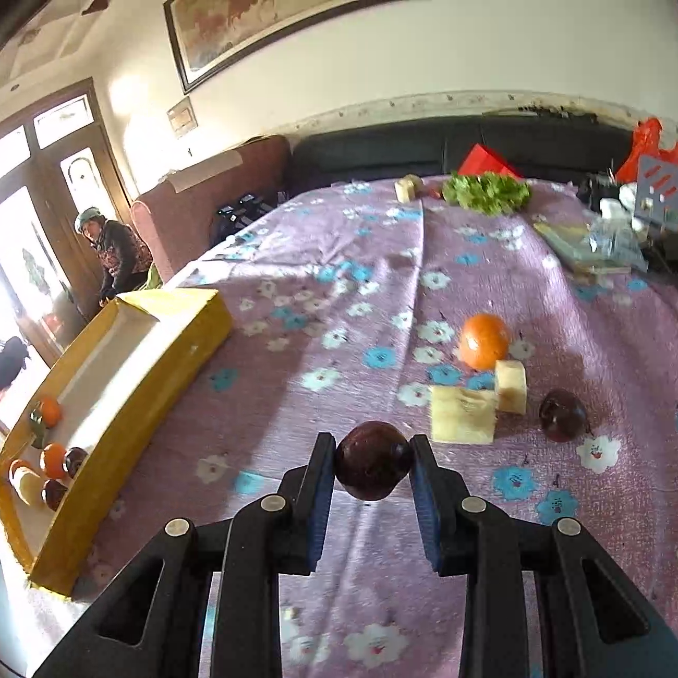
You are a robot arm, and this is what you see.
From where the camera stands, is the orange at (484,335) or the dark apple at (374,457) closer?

dark apple

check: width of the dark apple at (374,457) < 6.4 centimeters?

yes

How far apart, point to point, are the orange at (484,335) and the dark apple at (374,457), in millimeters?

109

